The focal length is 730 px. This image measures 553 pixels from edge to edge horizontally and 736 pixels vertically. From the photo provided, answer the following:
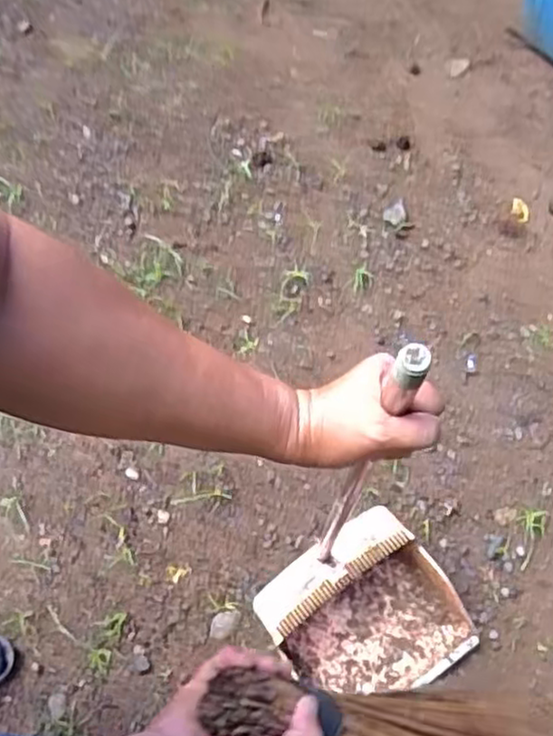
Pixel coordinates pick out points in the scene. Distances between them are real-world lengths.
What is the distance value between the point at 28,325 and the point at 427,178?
1.30 meters

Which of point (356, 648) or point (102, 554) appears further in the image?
point (102, 554)

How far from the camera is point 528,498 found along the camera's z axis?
118.0 cm

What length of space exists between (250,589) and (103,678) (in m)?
0.27

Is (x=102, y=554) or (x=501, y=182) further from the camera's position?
(x=501, y=182)

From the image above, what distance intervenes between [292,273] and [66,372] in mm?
1094

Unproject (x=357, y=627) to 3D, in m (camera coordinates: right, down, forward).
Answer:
(0.123, 0.393, 1.053)

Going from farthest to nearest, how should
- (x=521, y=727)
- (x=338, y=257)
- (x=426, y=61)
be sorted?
(x=426, y=61) > (x=338, y=257) > (x=521, y=727)

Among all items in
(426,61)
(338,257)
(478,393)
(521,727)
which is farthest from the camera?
(426,61)

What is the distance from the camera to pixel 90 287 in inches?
14.98

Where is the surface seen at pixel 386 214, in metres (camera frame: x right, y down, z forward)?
(0.217, -0.293, 1.489)

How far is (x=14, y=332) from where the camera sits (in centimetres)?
35.6

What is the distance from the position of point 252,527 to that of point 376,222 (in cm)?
65.6

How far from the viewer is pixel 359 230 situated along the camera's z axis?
4.826ft

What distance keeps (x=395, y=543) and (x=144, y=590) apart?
44.1 cm

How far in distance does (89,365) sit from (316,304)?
104.2 cm

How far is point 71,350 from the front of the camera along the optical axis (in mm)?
368

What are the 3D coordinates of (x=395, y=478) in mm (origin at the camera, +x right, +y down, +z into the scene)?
(202, 190, 1216)

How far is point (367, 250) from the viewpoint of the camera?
57.08 inches

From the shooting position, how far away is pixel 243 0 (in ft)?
6.13

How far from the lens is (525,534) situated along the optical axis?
1145mm

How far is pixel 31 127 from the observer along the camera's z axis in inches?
70.21
